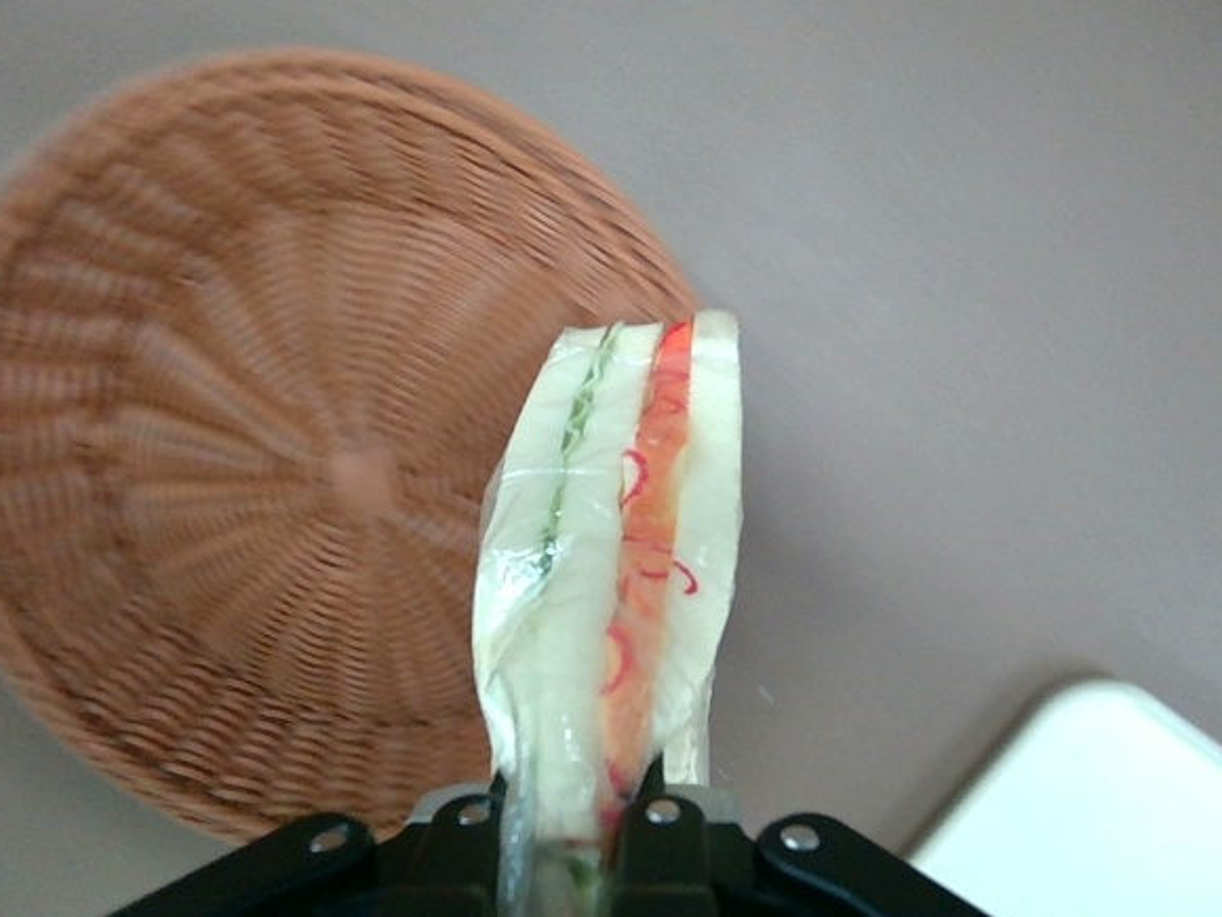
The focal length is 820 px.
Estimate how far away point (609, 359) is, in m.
0.187
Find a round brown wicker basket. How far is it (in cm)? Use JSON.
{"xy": [281, 283], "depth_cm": 32.1}
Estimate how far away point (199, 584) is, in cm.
34.2
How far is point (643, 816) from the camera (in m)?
0.115
